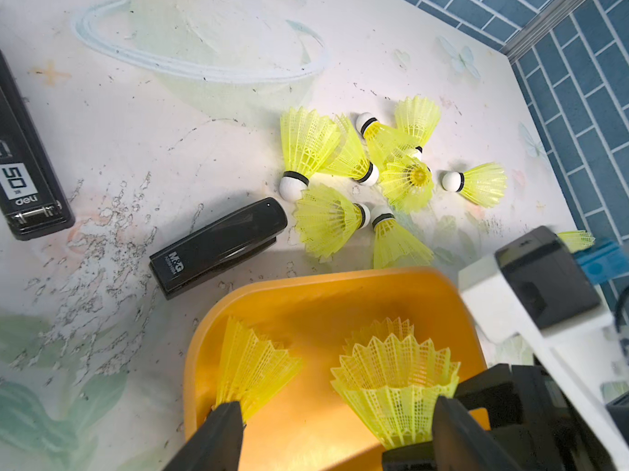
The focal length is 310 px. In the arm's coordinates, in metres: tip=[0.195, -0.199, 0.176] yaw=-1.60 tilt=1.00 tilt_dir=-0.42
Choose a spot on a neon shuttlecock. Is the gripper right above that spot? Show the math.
Neon shuttlecock: at (308, 132)
Spot straight below the gripper: (233, 391)
Gap right in the picture ≈ 0.040 m
Gap up in the picture ≈ 0.205 m
Picture right, in the arm's axes = (cos(yaw), sin(yaw)) = (cos(-1.60), sin(-1.60)) = (-0.029, -1.000)
Picture up, in the arm's axes = (-sin(yaw), cos(yaw)) = (1.000, -0.029)
Move = gap right × picture right + gap up × picture up = 0.040 × (-0.029, -1.000) + 0.205 × (1.000, -0.029) = (0.204, -0.046) m
New position = tip + move = (0.195, -0.199) + (0.204, -0.046) = (0.399, -0.245) m
Distance to move = √(0.204² + (-0.046)²) = 0.209 m
Lined up (within 0.02 m)? 0.209 ≥ 0.02, so no
